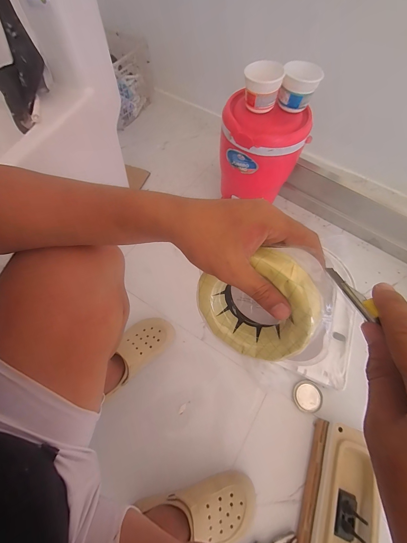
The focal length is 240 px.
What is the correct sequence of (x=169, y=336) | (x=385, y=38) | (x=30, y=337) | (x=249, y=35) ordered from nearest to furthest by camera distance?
(x=30, y=337), (x=169, y=336), (x=385, y=38), (x=249, y=35)

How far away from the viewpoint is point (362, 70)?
2.746 ft

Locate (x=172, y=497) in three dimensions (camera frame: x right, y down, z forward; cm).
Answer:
(-6.5, 46.7, 49.8)

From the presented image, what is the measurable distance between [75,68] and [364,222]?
36.61 inches

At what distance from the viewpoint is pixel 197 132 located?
111.1 centimetres

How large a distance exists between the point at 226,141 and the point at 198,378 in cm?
89.8

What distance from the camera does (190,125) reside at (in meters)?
1.122

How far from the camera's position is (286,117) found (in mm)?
604

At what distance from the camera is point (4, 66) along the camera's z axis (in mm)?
488

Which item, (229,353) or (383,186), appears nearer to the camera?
(229,353)

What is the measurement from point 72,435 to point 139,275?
0.529 metres

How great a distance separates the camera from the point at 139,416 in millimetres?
1026

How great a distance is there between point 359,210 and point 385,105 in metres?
0.421

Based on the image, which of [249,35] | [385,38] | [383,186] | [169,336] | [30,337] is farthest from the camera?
[249,35]

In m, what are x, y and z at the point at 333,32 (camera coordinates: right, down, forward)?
(0.431, -0.791, 0.796)

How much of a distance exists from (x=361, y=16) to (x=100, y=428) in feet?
5.617

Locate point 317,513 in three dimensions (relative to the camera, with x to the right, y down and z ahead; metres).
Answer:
(0.244, 0.515, 0.513)

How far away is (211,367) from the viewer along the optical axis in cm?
100.3

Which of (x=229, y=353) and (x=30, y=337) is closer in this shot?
(x=30, y=337)

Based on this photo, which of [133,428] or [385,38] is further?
[133,428]

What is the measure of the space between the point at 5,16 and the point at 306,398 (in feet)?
3.382

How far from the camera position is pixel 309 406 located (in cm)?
63.4

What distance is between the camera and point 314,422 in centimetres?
62.2
